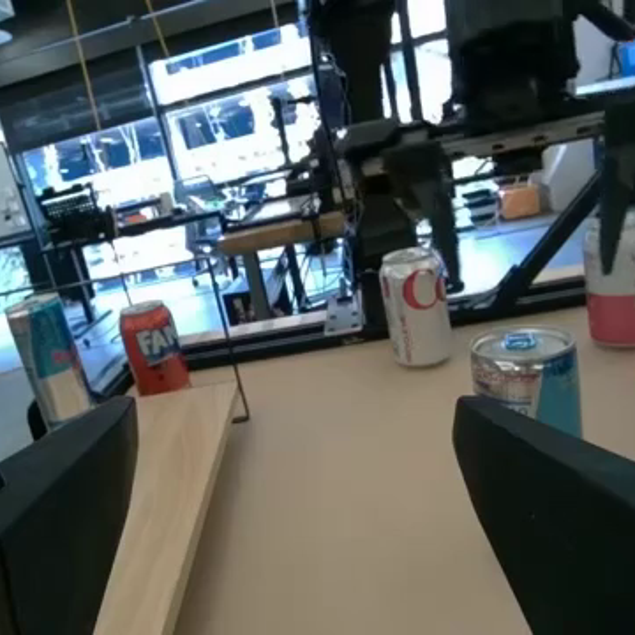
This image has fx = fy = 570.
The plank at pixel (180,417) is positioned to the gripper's left.
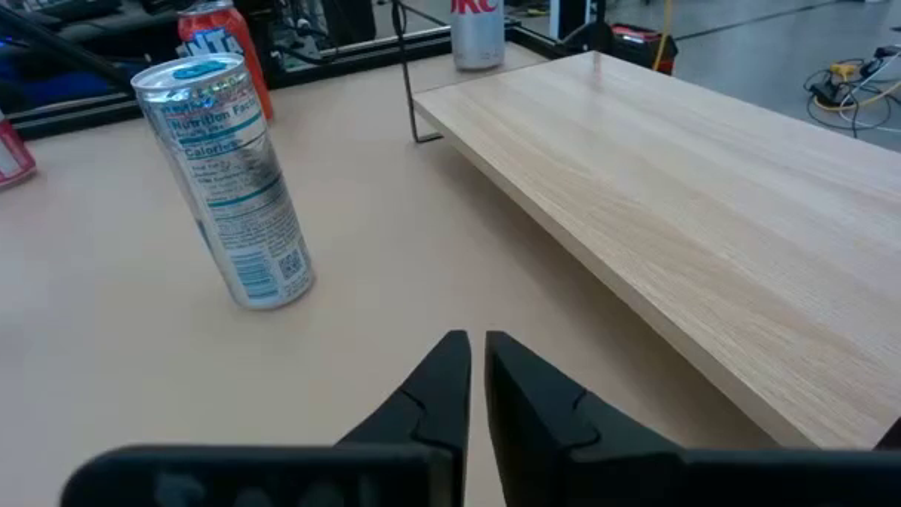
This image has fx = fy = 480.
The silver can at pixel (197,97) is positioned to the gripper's left.
